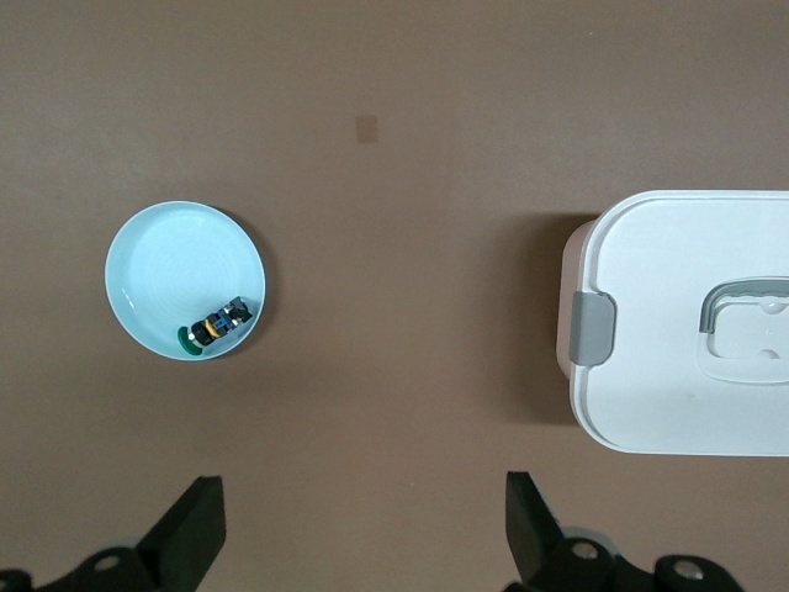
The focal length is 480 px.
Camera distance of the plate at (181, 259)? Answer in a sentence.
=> Along the camera's viewing axis, the plate at (181, 259) is 56.0 centimeters out.
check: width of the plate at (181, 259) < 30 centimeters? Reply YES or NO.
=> YES.
